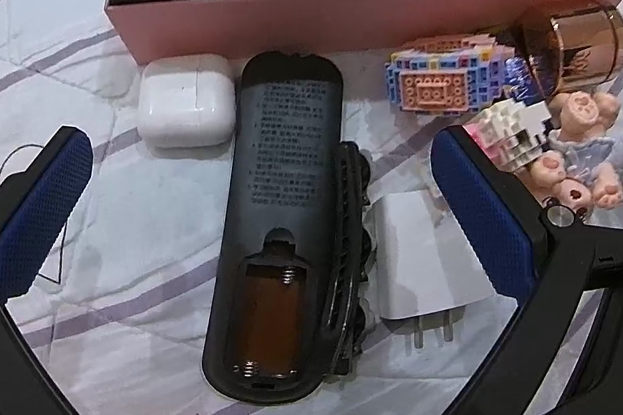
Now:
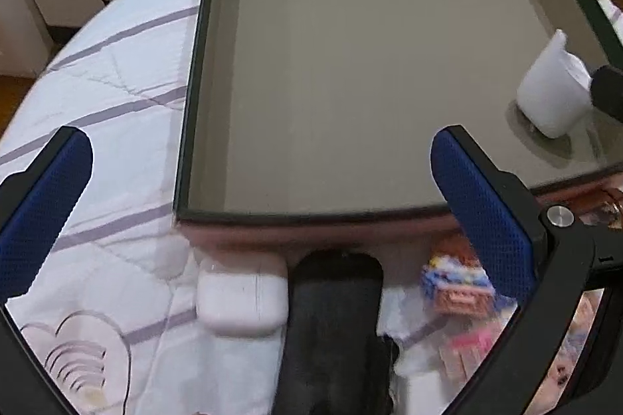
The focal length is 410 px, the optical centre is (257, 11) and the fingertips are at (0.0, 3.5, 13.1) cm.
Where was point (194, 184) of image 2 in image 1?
out of view
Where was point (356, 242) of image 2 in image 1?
[310, 43]
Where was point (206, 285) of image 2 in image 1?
[144, 90]
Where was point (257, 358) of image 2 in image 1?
[205, 180]
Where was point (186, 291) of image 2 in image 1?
[129, 110]
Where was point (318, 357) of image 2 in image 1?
[272, 172]
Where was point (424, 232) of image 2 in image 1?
[386, 38]
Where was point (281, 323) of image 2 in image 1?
[227, 129]
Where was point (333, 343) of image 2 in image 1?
[290, 155]
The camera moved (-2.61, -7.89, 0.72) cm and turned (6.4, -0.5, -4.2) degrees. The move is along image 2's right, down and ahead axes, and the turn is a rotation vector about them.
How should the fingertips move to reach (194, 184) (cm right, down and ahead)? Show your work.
Same point in image 1: out of view, so can't triangulate
Depth by eye: about 18.0 cm
Right of the camera: about -3.0 cm
Down from the camera: about 8.2 cm
From the fingertips = (right, down, depth) - fingertips = (-3.0, 8.2, 18.0) - (0.0, 3.5, 13.1) = (-3.0, 4.7, 4.9) cm
Between the fingers? no
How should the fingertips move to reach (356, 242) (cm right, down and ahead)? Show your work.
Same point in image 1: (310, 43)
Lens distortion: too large to triangulate
Depth by eye: about 17.4 cm
Right of the camera: about 4.8 cm
Down from the camera: about 11.4 cm
From the fingertips = (right, down, depth) - fingertips = (4.8, 11.4, 17.4) - (0.0, 3.5, 13.1) = (4.8, 7.9, 4.3) cm
Between the fingers? no
